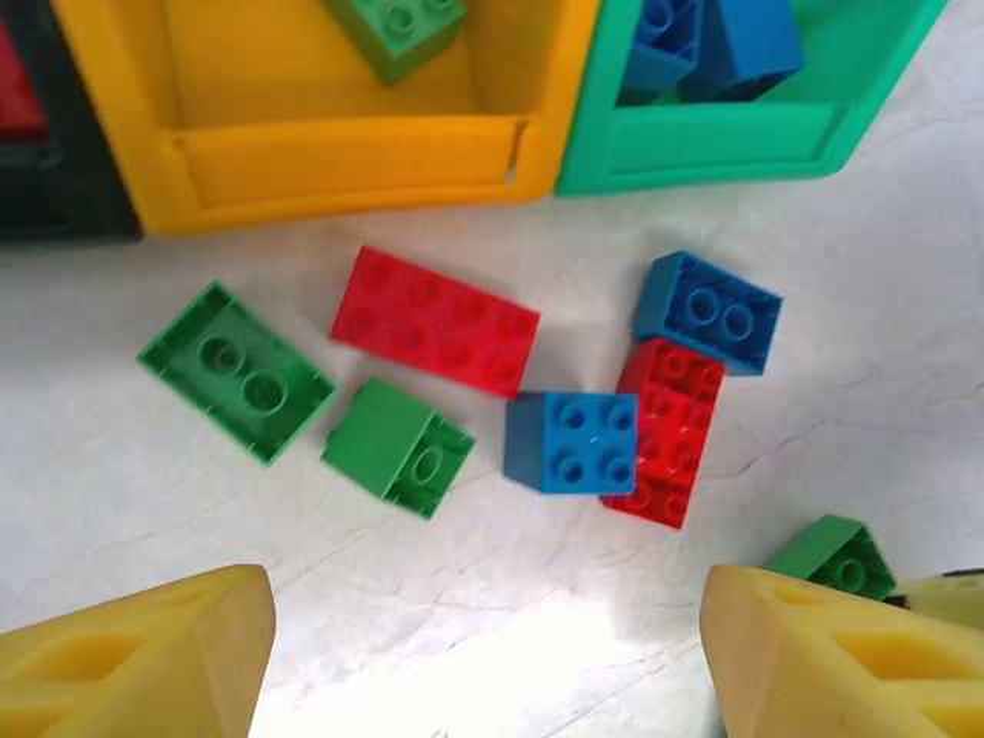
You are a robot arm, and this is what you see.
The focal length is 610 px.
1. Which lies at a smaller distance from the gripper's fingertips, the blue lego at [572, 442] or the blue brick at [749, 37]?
the blue lego
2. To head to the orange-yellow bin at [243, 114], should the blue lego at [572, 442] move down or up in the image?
up
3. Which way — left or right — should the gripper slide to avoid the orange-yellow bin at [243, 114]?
right
